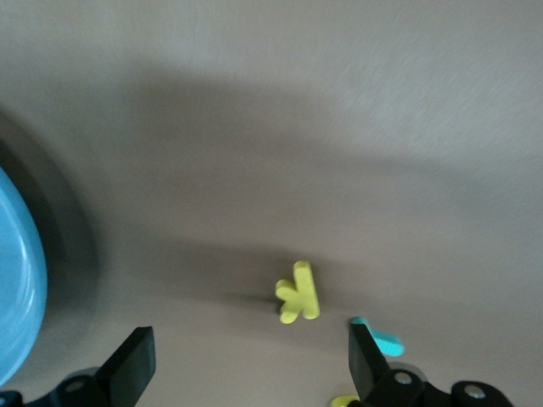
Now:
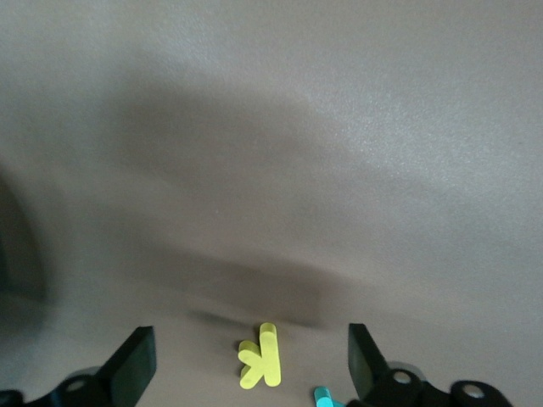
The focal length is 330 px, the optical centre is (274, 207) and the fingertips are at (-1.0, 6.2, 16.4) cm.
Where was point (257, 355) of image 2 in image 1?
[294, 291]
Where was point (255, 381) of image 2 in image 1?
[295, 315]
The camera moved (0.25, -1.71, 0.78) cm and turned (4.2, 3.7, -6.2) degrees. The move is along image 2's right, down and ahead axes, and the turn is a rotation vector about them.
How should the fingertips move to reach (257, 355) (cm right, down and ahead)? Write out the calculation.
Same point in image 1: (294, 291)
Lens distortion: small
Corrected for the turn = (294, 291) rotated by (-4.2, -3.7, 6.2) degrees = (262, 318)
Parallax in y = 318 - 355 = -37 px
Pixels from centre = 318 - 207 = 111 px
Depth = (focal length · move down - pixels from centre · move ahead) / parallax = (330 · (-1.71) - 111 · 0.78) / (-37) = (-564.3 - 86.58) / (-37) = -650.88 / (-37) = 17.6 cm
Right of the camera = (x - centre x) · depth / focal length = (257 - 274) · 17.6 / 330 = -0.9 cm
Down from the camera = (y - centre y) · depth / focal length = (355 - 207) · 17.6 / 330 = 7.9 cm
From the fingertips = (right, down, depth) - fingertips = (-0.9, 7.9, 17.6) - (-1.0, 6.2, 16.4) = (0.1, 1.7, 1.2) cm
Is that point where the fingertips would close? no
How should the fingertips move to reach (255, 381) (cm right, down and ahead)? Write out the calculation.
Same point in image 1: (295, 315)
Lens distortion: small
Corrected for the turn = (295, 315) rotated by (-4.2, -3.7, 6.2) degrees = (261, 343)
Parallax in y = 343 - 381 = -38 px
Pixels from centre = 343 - 207 = 136 px
Depth = (focal length · move down - pixels from centre · move ahead) / parallax = (330 · (-1.71) - 136 · 0.78) / (-38) = (-564.3 - 106.08) / (-38) = -670.38 / (-38) = 17.6 cm
Right of the camera = (x - centre x) · depth / focal length = (255 - 274) · 17.6 / 330 = -1.0 cm
Down from the camera = (y - centre y) · depth / focal length = (381 - 207) · 17.6 / 330 = 9.3 cm
From the fingertips = (right, down, depth) - fingertips = (-1.0, 9.3, 17.6) - (-1.0, 6.2, 16.4) = (0.0, 3.1, 1.2) cm
Is that point where the fingertips would close? no
